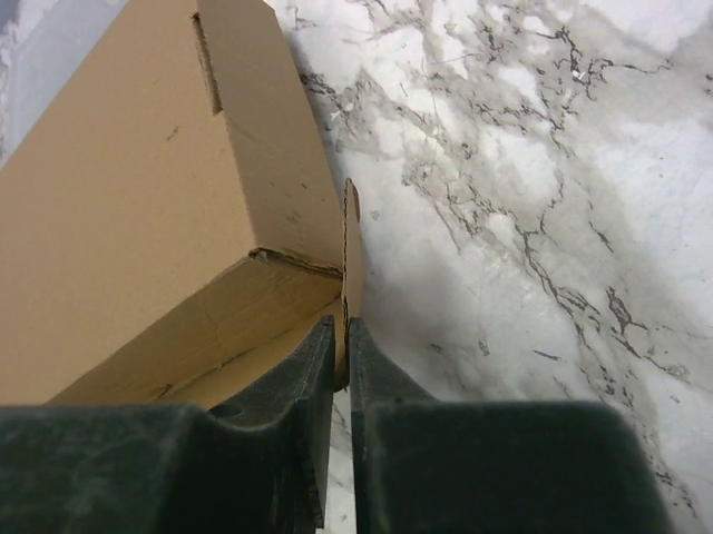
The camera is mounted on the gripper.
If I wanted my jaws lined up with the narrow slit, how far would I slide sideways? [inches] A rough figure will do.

left: 2 inches

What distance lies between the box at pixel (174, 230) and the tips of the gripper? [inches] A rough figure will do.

3 inches

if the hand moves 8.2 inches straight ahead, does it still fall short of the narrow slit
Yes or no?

no

